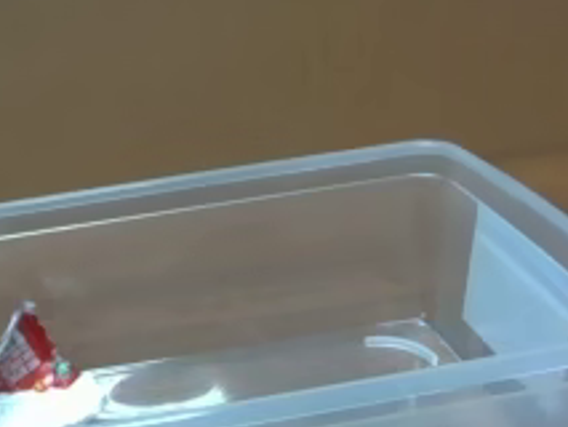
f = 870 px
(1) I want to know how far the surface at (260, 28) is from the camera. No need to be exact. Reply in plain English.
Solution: Approximately 0.60 m.
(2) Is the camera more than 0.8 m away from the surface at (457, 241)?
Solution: no
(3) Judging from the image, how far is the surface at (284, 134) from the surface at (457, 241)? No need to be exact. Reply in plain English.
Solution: Approximately 0.23 m.
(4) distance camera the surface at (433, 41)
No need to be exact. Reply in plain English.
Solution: 0.64 m or so.
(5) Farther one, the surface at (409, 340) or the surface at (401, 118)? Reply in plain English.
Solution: The surface at (401, 118).
